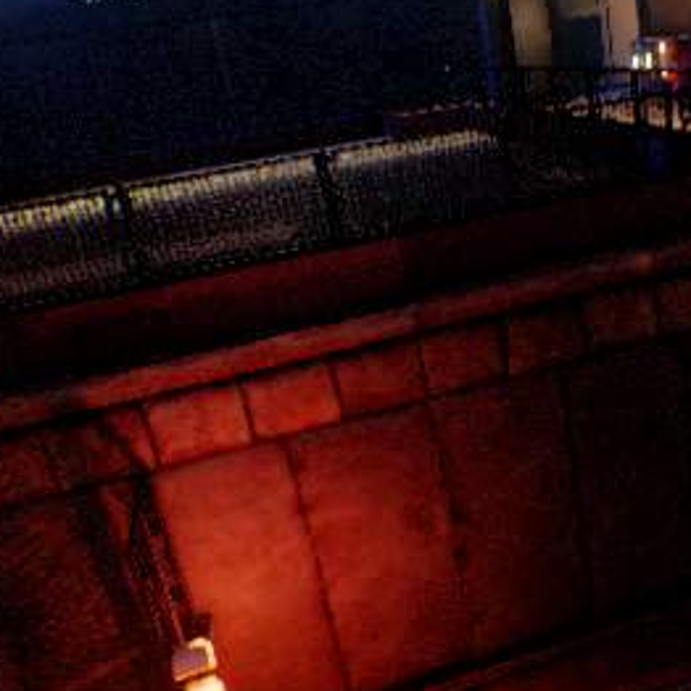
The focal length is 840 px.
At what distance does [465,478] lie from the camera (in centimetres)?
1242

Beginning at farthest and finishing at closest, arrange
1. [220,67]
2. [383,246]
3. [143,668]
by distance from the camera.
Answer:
[220,67] > [143,668] > [383,246]

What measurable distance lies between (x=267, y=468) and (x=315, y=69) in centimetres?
3475

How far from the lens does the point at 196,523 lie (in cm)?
1207

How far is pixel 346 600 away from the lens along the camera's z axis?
41.9 ft

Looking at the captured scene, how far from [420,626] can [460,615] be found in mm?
632

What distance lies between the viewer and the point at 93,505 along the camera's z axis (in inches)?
465

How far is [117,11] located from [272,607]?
113 ft

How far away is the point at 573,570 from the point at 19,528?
26.0 feet

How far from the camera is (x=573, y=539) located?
512 inches

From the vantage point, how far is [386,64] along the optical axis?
45291mm

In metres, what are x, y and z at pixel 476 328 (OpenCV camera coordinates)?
(1.90, -0.24, 11.68)

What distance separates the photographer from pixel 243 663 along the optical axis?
12832 millimetres

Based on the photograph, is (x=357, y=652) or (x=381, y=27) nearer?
(x=357, y=652)

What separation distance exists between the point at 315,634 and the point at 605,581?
465cm

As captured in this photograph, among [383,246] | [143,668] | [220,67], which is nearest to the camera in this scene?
[383,246]

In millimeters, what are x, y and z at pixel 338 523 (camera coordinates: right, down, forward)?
(20, 2537, 12373)

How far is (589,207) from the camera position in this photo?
11556 mm

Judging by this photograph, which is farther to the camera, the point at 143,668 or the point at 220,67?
the point at 220,67

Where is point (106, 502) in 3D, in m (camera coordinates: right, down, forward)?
(-2.94, 2.02, 11.83)

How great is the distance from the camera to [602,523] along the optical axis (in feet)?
42.6

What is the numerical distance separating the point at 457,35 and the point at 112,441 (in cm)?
3618

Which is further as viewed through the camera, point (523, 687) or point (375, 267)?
point (523, 687)
